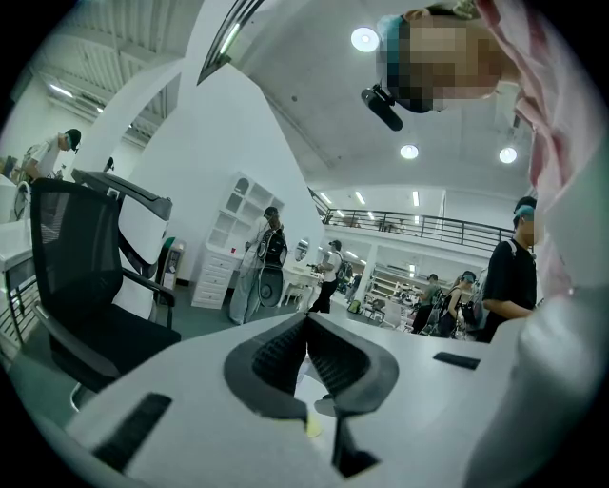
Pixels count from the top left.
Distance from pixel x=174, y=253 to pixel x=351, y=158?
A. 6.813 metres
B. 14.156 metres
A
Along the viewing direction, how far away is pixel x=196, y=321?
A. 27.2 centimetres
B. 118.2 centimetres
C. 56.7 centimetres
B
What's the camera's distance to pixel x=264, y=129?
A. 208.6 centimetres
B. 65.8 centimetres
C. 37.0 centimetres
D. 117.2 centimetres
A
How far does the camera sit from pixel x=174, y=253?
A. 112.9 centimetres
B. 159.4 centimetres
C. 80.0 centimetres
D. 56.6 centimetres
A
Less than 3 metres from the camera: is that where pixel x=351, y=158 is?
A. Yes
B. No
B
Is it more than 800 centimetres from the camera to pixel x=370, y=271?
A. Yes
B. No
B
